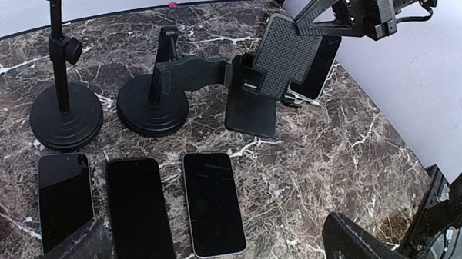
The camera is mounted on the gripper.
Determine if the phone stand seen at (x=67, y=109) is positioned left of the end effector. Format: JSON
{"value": true}
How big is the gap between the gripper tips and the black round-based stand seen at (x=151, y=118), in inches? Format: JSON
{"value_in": 11.6}
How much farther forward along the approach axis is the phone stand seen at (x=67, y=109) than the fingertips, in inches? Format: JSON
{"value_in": 8.9}
